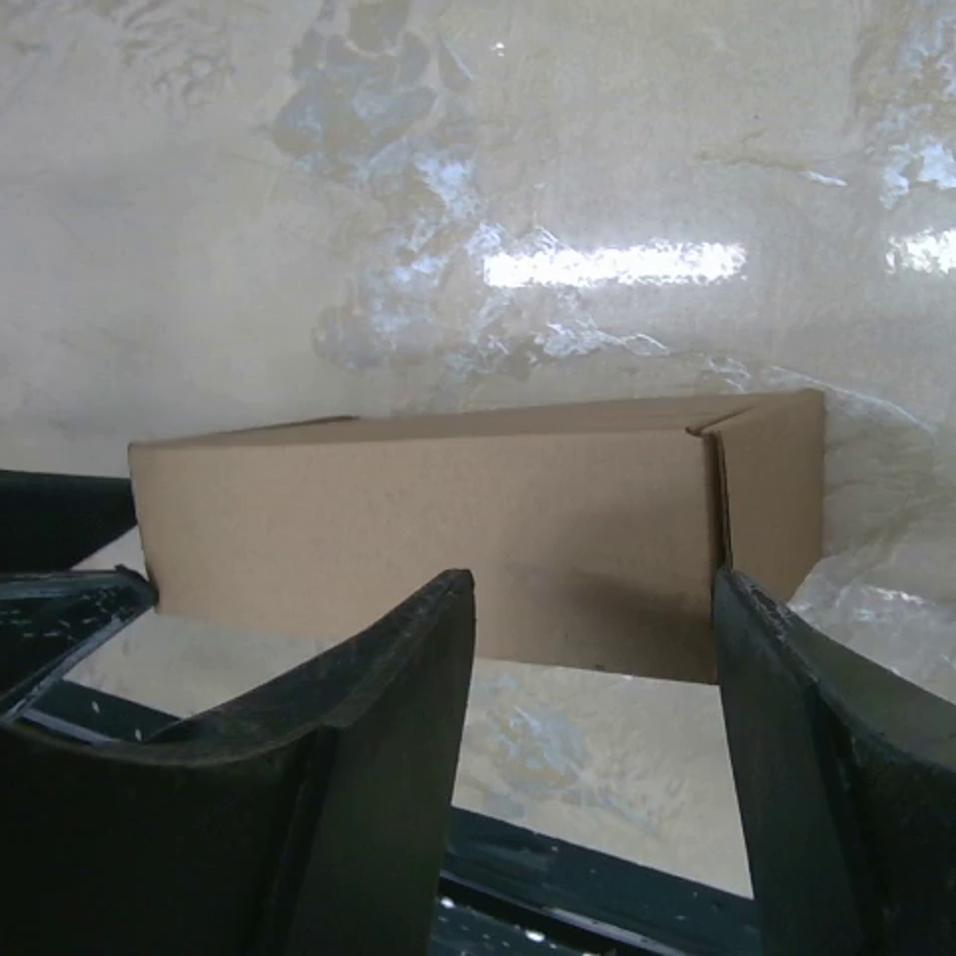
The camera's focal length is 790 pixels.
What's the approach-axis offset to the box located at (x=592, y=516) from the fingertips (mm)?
About 12 mm.

